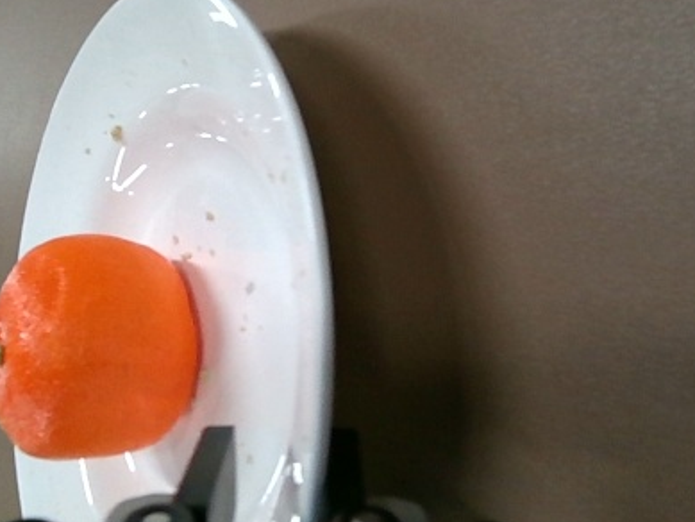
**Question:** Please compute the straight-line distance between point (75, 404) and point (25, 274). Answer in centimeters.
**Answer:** Straight line: 4 centimeters.

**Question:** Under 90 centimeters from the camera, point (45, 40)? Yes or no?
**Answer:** yes

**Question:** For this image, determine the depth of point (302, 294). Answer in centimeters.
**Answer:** Estimated at 13 centimeters.

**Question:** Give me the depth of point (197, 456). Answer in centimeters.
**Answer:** Roughly 15 centimeters.

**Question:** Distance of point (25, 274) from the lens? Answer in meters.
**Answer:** I'd say 0.21 meters.

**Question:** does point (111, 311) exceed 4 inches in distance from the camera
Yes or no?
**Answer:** yes

